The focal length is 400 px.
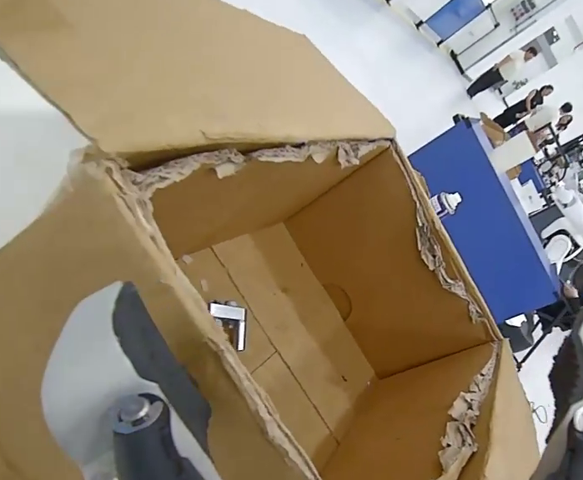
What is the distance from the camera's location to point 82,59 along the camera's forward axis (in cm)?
15.0

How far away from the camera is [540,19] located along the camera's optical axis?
5889mm

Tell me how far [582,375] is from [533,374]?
360.4 centimetres

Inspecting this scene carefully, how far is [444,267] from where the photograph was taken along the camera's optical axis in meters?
0.339

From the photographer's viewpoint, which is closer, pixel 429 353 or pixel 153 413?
pixel 153 413

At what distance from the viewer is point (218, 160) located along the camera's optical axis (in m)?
0.179

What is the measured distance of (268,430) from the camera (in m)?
0.132

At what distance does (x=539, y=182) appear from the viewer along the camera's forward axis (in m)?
2.510

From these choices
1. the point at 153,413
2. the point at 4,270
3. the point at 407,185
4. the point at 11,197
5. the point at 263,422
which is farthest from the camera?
the point at 407,185

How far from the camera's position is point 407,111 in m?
3.732

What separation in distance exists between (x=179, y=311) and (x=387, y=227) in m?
0.256

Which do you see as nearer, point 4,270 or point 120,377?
point 120,377

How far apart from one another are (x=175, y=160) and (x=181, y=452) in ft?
0.372

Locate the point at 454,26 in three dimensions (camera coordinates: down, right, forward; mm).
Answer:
(-3304, 2469, 6149)

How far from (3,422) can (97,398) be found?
0.124 metres

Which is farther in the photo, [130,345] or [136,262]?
[136,262]

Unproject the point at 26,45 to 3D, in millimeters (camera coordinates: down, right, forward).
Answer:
(-57, -78, 138)

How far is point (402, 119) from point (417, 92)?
1106 mm

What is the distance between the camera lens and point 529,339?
8.258ft

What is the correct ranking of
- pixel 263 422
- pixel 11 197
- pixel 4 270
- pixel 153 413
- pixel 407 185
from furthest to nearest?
pixel 407 185, pixel 11 197, pixel 4 270, pixel 263 422, pixel 153 413

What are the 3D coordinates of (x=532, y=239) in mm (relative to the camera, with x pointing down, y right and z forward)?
(-12, 744, 1140)

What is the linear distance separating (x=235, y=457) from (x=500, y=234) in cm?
117.4

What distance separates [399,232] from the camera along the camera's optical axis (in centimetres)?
35.2
